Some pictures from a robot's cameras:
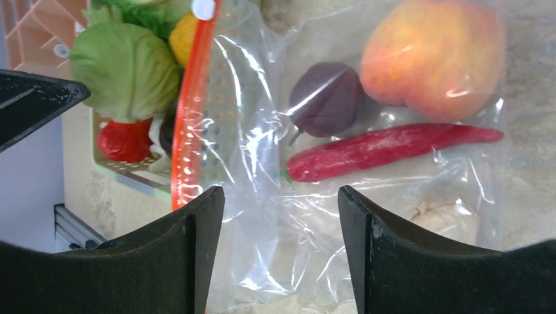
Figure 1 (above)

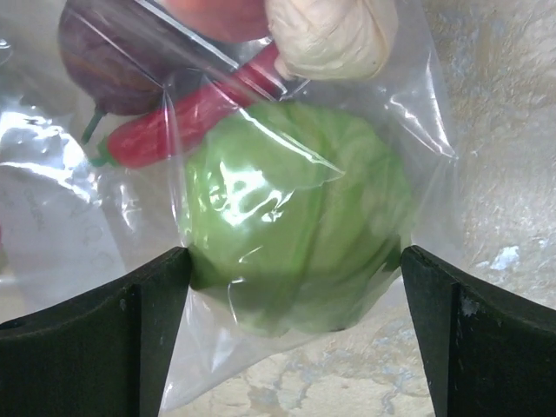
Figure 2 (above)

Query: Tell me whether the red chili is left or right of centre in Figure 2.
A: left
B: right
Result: A
